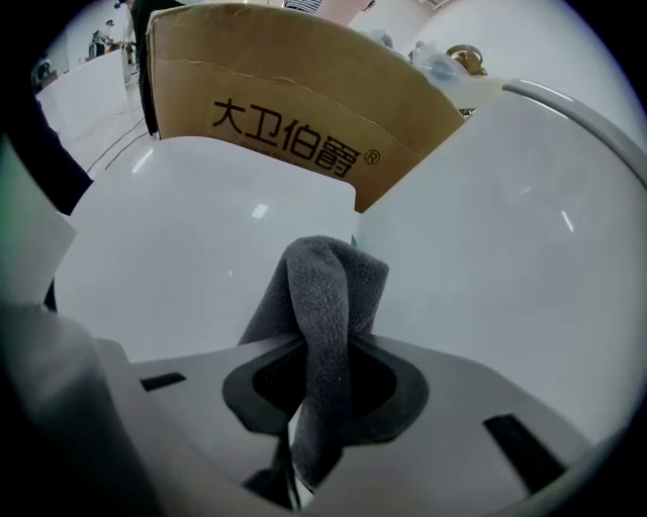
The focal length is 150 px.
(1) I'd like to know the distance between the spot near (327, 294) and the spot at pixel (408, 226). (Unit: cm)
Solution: 13.6 centimetres
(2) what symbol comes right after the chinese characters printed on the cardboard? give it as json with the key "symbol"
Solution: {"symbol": "®"}
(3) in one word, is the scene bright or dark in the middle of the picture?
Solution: bright
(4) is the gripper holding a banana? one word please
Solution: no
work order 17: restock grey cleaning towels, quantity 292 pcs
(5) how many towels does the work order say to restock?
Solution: the work order says to restock 292 pcs.
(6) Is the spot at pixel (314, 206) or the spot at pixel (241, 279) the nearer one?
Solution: the spot at pixel (241, 279)
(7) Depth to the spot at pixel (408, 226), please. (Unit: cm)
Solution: 16.7 centimetres
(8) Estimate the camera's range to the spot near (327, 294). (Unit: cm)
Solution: 9.4 centimetres
